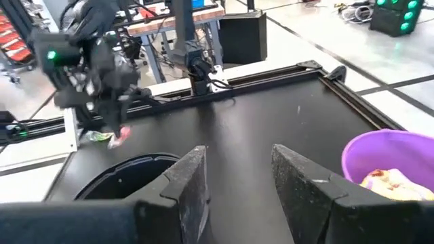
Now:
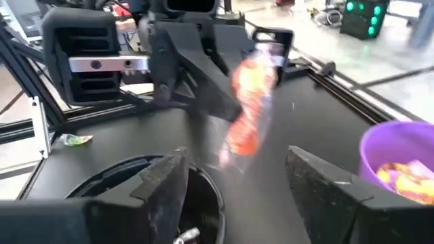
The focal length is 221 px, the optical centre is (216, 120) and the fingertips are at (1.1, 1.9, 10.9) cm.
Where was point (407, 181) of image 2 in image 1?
[382, 187]
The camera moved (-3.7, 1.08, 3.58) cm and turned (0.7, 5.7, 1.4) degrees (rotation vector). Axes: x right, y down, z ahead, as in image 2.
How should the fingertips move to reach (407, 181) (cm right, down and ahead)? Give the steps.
In image 1: (382, 187)
Lens distortion: small
With the camera's turn undone = (382, 187) rotated by (-0.7, -5.7, -1.4) degrees = (352, 182)
Parallax in x = 352 - 407 = -55 px
Pixels from centre = 352 - 216 = 136 px
Depth = (focal length · move right - pixels from centre · move ahead) / parallax = (221 · (-3.7) - 136 · 3.58) / (-55) = (-817.7 - 486.88) / (-55) = -1304.58 / (-55) = 23.7 cm
Right of the camera ≈ 20.8 cm
Down from the camera ≈ 6.5 cm
Offset = (right, down, depth) - fingertips = (20.8, 6.5, 23.7) - (1.1, 1.9, 10.9) = (19.7, 4.6, 12.8) cm
Would the fingertips close on that exact spot? no
